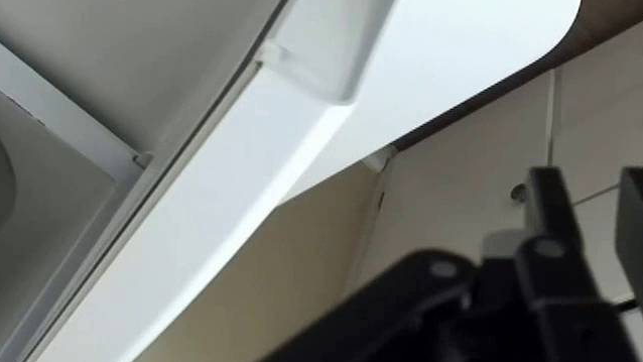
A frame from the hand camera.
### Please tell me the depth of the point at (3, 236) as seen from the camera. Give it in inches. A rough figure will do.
Roughly 30 inches.

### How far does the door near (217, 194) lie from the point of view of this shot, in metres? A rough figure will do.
Roughly 0.29 metres.

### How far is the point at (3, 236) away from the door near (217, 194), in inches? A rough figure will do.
Around 22 inches, point to point.

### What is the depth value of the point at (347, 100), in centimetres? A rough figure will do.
The point at (347, 100) sits about 26 centimetres away.

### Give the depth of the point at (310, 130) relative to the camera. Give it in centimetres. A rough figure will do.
Looks like 26 centimetres.

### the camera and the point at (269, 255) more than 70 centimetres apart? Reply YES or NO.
YES

